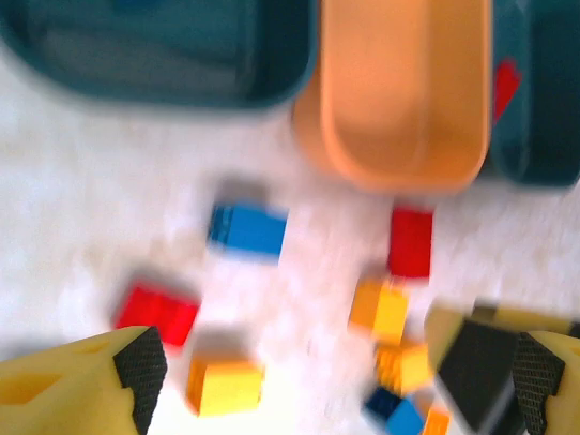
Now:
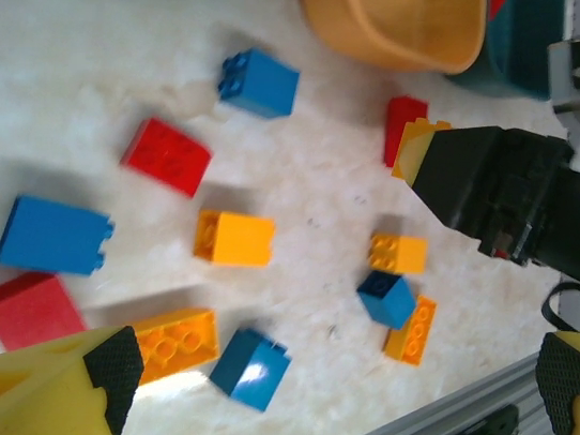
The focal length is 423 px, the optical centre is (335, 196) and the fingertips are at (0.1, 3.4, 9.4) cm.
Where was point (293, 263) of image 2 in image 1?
[290, 392]
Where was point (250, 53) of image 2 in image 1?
[233, 211]
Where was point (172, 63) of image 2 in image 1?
[161, 219]
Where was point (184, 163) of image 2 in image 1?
[172, 318]
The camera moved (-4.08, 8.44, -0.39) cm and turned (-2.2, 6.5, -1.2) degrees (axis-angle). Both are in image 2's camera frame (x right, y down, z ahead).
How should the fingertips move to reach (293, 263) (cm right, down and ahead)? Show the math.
Match in image 1: (290, 392)
Lens distortion: small
Corrected for the turn = (290, 392) rotated by (2.2, -6.5, 1.2) degrees = (238, 375)
Parallax in y = 375 - 263 = 112 px
Pixels from centre = 375 - 196 = 179 px
Depth = (focal length · move down - pixels from centre · move ahead) / parallax = (423 · 8.44 - 179 · (-0.39)) / 112 = (3570.12 - (-69.81)) / 112 = 3639.93 / 112 = 32.5 cm
Right of the camera = (x - centre x) · depth / focal length = (293 - 335) · 32.5 / 423 = -3.2 cm
Down from the camera = (y - centre y) · depth / focal length = (263 - 196) · 32.5 / 423 = 5.1 cm
From the fingertips = (right, down, depth) - fingertips = (-3.2, 5.1, 32.5) - (0.1, 3.4, 9.4) = (-3.3, 1.7, 23.1) cm
Would closing now pinch that exact spot? no
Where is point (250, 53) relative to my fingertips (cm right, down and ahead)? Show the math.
Match in image 1: (233, 211)
Lens distortion: small
Corrected for the turn = (233, 211) rotated by (2.2, -6.5, 1.2) degrees = (180, 192)
Parallax in y = 192 - 53 = 139 px
Pixels from centre = 192 - 196 = -4 px
Depth = (focal length · move down - pixels from centre · move ahead) / parallax = (423 · 8.44 - (-4) · (-0.39)) / 139 = (3570.12 - 1.56) / 139 = 3568.56 / 139 = 25.7 cm
Right of the camera = (x - centre x) · depth / focal length = (250 - 335) · 25.7 / 423 = -5.2 cm
Down from the camera = (y - centre y) · depth / focal length = (53 - 196) · 25.7 / 423 = -8.7 cm
From the fingertips = (right, down, depth) - fingertips = (-5.2, -8.7, 25.7) - (0.1, 3.4, 9.4) = (-5.3, -12.1, 16.3) cm
Would closing now pinch that exact spot? no
